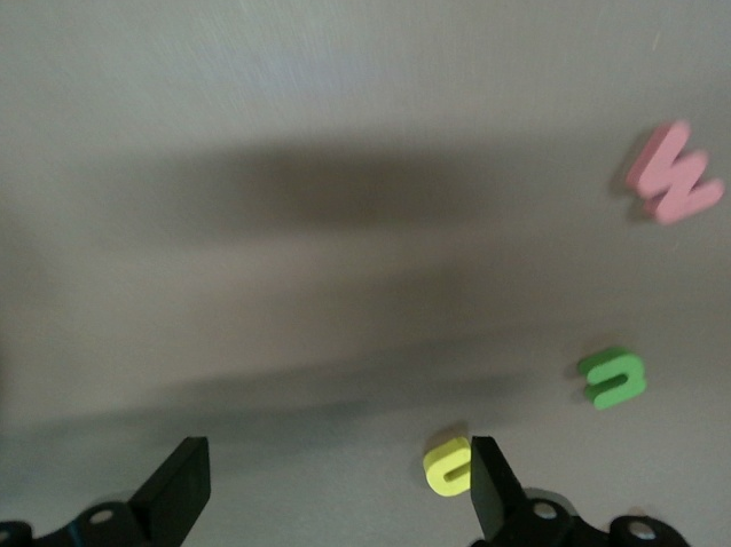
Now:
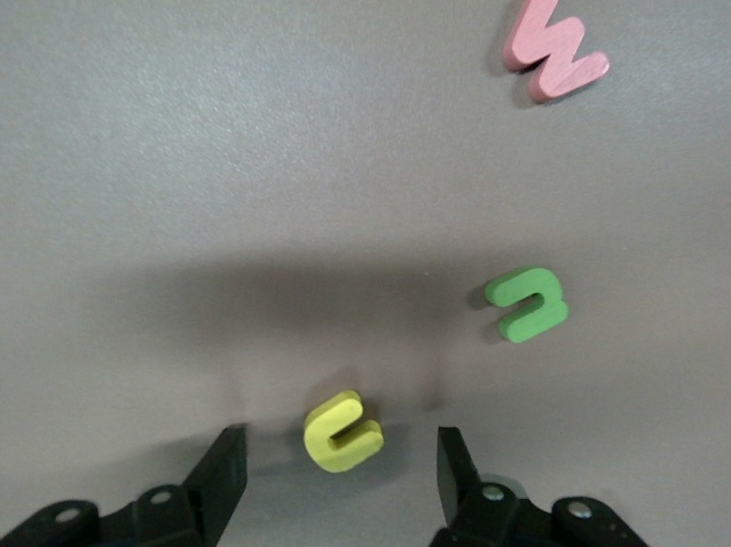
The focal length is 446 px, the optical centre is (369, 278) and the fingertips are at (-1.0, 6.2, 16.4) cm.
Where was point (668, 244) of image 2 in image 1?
out of view
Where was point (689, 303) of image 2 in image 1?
out of view
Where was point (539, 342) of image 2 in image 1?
[617, 409]
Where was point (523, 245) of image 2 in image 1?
[617, 331]
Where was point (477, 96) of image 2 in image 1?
[593, 213]
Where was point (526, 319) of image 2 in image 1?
[609, 393]
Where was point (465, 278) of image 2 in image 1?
[563, 356]
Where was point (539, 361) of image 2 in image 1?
[612, 417]
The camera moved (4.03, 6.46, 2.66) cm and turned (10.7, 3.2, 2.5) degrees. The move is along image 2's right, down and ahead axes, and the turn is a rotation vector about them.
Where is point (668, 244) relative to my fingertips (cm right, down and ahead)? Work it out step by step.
Match in image 1: out of view, so can't triangulate
Estimated depth: about 16.5 cm
Right of the camera = (x - centre x) * depth / focal length = (668 - 369) * 16.5 / 446 = 11.1 cm
Down from the camera = (y - centre y) * depth / focal length = (244 - 278) * 16.5 / 446 = -1.3 cm
Offset = (right, down, depth) - fingertips = (11.1, -1.3, 16.5) - (-1.0, 6.2, 16.4) = (12.1, -7.5, 0.1) cm
Between the fingers? no
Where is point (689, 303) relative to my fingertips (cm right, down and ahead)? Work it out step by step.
Match in image 1: out of view, so can't triangulate
Estimated depth: about 17.1 cm
Right of the camera = (x - centre x) * depth / focal length = (689 - 369) * 17.1 / 446 = 12.3 cm
Down from the camera = (y - centre y) * depth / focal length = (303 - 278) * 17.1 / 446 = 1.0 cm
Offset = (right, down, depth) - fingertips = (12.3, 1.0, 17.1) - (-1.0, 6.2, 16.4) = (13.3, -5.2, 0.7) cm
Between the fingers? no
